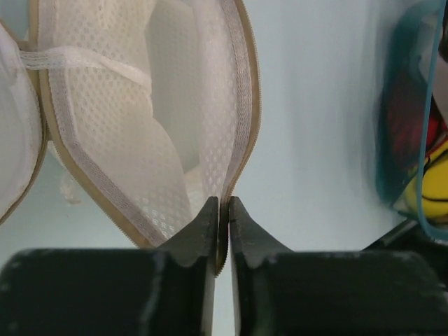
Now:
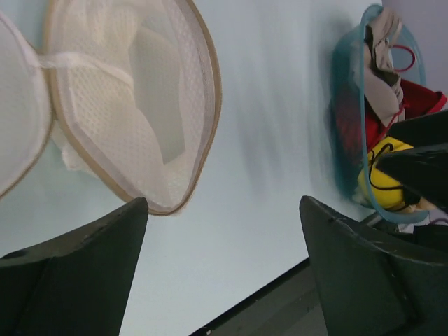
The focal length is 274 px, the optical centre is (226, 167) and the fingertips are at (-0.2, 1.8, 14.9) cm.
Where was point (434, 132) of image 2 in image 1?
out of view
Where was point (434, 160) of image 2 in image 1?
out of view
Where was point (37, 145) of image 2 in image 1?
[24, 176]
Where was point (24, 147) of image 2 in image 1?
[8, 178]
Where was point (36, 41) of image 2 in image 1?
[20, 27]
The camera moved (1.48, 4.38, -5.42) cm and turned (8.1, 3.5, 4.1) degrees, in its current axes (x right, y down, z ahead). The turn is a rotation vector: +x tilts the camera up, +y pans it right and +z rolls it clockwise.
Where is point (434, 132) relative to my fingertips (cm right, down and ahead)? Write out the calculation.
Same point in image 1: out of view, so can't triangulate
Depth by eye ≈ 25.7 cm
Right of the camera ≈ 19.7 cm
Down from the camera ≈ -3.2 cm
From the fingertips = (right, down, depth) - fingertips = (19.7, -3.2, 25.7) - (-0.2, 1.8, 14.9) = (19.9, -5.0, 10.8) cm
Would closing now pinch that exact spot? no
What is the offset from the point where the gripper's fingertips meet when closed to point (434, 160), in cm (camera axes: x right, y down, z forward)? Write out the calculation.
Same point in image 1: out of view, so can't triangulate
Depth by eye ≈ 18.2 cm
Right of the camera ≈ 14.0 cm
Down from the camera ≈ -0.4 cm
From the fingertips = (right, down, depth) - fingertips = (14.0, -0.4, 18.2) - (-0.2, 1.8, 14.9) = (14.2, -2.2, 3.3) cm
Would closing now pinch that exact spot? no
